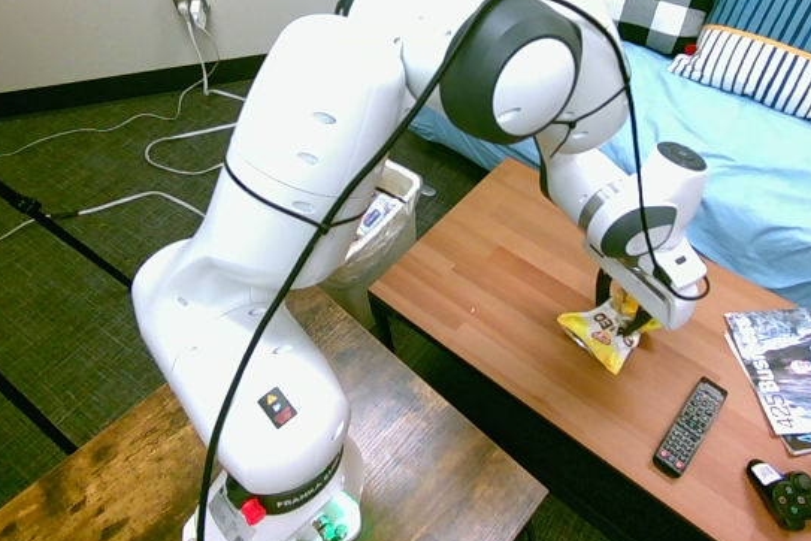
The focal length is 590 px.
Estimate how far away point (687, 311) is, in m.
0.822
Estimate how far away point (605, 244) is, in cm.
72.8
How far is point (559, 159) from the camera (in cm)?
75.8
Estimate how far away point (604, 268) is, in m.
0.942
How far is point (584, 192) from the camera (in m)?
0.750
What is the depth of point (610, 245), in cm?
72.7
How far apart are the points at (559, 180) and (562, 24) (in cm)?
40.0
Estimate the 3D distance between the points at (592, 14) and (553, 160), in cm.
30.1
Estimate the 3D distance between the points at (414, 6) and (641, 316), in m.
0.650
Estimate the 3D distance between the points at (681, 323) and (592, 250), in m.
0.177
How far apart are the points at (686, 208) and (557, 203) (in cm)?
16.4
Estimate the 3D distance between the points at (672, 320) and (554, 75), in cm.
55.7
